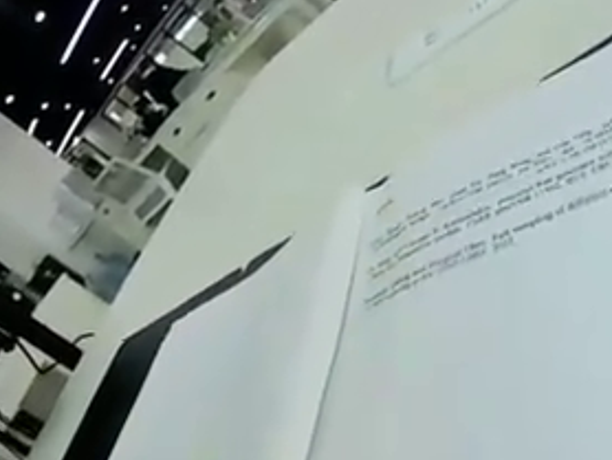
Of the spot at pixel (401, 93) and the spot at pixel (461, 97), which one is farther from the camera?
=> spot at pixel (401, 93)
Of the spot at pixel (450, 263) and the spot at pixel (381, 227), which one is farther from the camera?
=> spot at pixel (381, 227)
Of the spot at pixel (370, 417) and the spot at pixel (119, 20), which one is farther from the camera?
=> spot at pixel (119, 20)
Estimate how far from the lens the spot at pixel (97, 212) is. Use cm. No need to be exact. Leave out the unit.
=> 342
Find the real distance, not the image one, between the spot at pixel (370, 417) and the spot at pixel (97, 212). Use cm. No need to be exact. Leave out the unit.
=> 369
